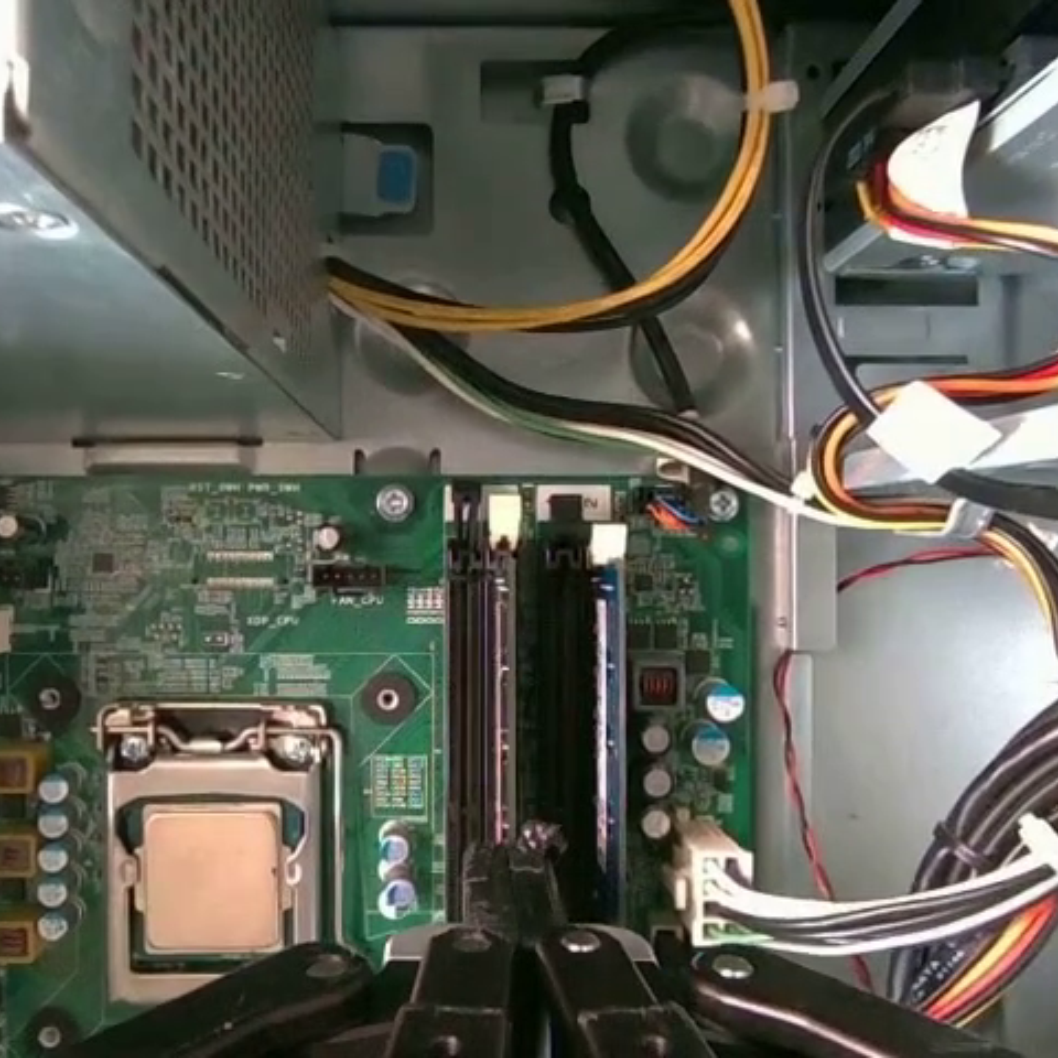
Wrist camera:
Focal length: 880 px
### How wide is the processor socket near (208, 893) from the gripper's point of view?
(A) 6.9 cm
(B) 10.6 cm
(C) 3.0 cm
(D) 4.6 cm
(C) 3.0 cm

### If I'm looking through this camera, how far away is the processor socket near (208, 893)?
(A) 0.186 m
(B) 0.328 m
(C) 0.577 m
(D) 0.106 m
(A) 0.186 m

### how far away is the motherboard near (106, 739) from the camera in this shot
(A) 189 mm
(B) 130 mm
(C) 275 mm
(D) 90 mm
(A) 189 mm

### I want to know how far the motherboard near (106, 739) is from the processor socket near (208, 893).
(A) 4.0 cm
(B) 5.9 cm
(A) 4.0 cm

